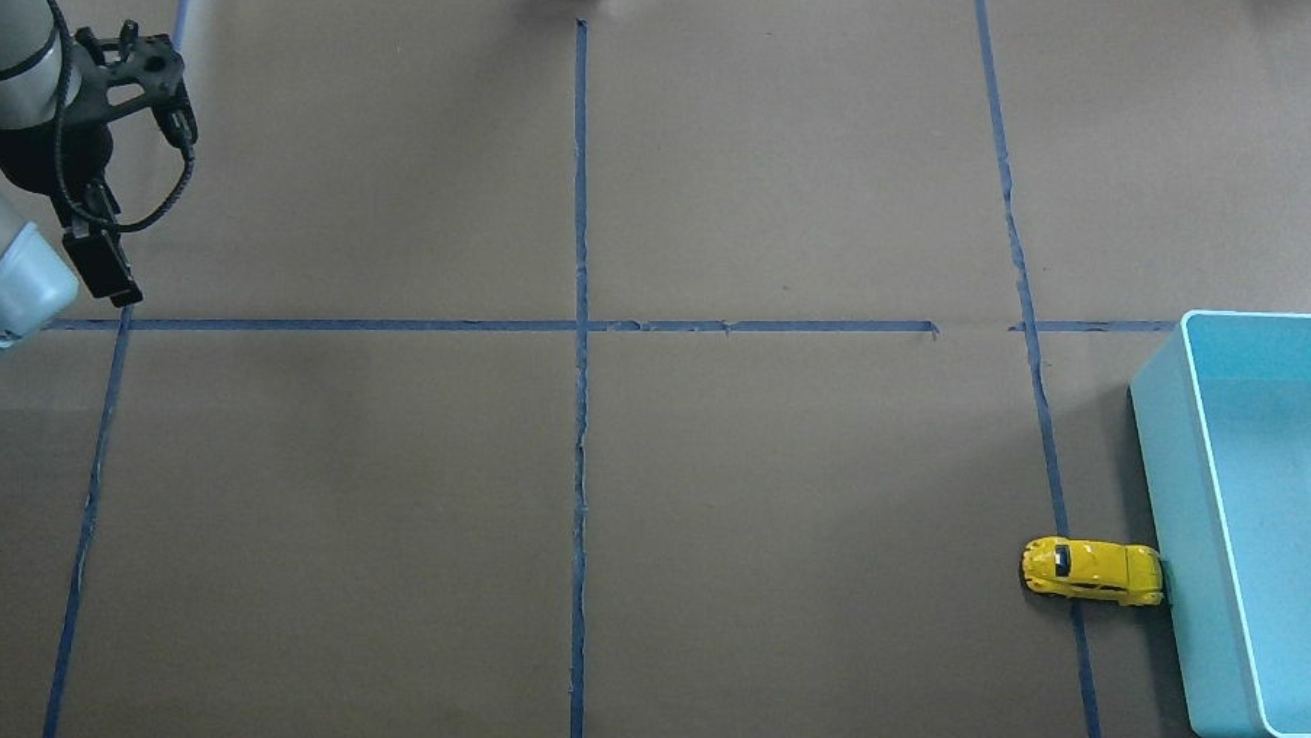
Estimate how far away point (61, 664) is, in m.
0.790
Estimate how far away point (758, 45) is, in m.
1.014
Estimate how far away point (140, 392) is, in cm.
86.7
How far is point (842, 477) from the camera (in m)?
0.851
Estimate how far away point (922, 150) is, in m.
0.971
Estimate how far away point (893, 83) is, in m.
0.989
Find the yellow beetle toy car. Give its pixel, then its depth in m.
(1066, 567), 0.791 m
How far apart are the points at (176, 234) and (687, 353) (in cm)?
48.0
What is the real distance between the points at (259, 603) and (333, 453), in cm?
13.6
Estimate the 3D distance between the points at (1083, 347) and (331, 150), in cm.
71.2
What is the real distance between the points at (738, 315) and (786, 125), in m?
0.215
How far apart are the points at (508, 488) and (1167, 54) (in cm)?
78.9
